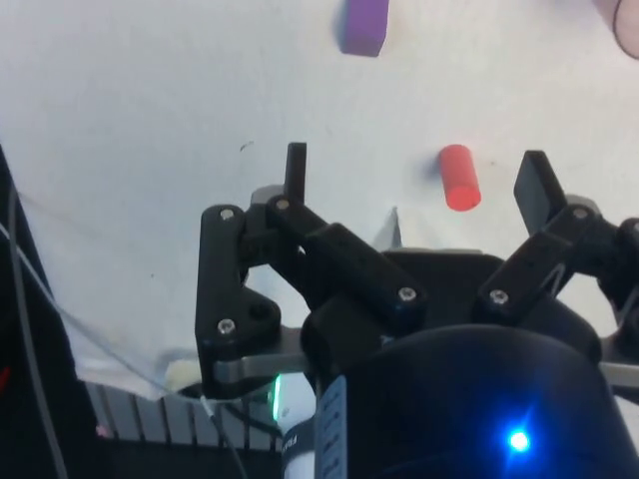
Query: What is the depth value of the red cylinder @ <459, 177>?
Result: Approximately 500 mm
Query: So how far away from us is the spot at <538, 94> in this picture?
Result: Approximately 498 mm
Query: I'd like the distance from the camera to the spot at <556, 124>.
Result: Approximately 516 mm
Query: Report the depth value at the spot at <161, 319>.
Result: Approximately 724 mm
Query: What's the depth to the spot at <162, 306>?
Result: Approximately 707 mm
